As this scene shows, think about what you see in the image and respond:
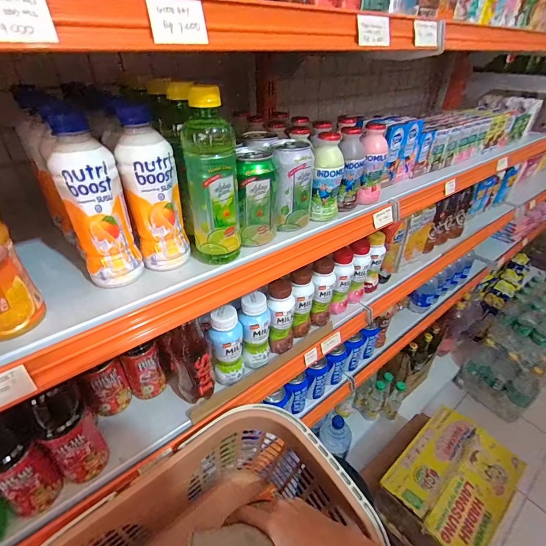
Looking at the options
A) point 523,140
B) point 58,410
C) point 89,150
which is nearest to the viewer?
point 89,150

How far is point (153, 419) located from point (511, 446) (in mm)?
1437

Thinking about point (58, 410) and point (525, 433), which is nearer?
point (58, 410)

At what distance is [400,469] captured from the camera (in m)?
0.808

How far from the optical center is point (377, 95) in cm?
101.9

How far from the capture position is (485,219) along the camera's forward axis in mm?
1098

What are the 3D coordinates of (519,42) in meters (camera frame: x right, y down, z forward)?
(0.559, -0.522, 0.729)

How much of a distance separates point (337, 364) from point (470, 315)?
2.583 ft

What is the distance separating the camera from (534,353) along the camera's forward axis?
1.161 meters

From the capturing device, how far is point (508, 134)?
0.853 m

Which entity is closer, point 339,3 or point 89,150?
point 89,150

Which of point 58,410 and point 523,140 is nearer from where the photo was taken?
point 58,410

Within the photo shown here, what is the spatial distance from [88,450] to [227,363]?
0.209 meters

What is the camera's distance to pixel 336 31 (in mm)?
330

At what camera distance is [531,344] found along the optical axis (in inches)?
45.60

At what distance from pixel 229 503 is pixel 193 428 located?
10.48 inches

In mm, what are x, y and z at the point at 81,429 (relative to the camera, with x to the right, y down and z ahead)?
(-235, 192, 394)

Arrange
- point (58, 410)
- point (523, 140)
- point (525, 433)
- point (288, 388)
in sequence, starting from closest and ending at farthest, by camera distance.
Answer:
point (58, 410), point (288, 388), point (523, 140), point (525, 433)

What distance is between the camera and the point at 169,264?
380mm

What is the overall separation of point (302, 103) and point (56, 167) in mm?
707

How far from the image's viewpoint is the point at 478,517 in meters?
0.740

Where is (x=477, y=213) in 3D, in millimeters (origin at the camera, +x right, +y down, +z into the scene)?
(684, -200, 1079)

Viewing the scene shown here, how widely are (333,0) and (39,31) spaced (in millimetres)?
319
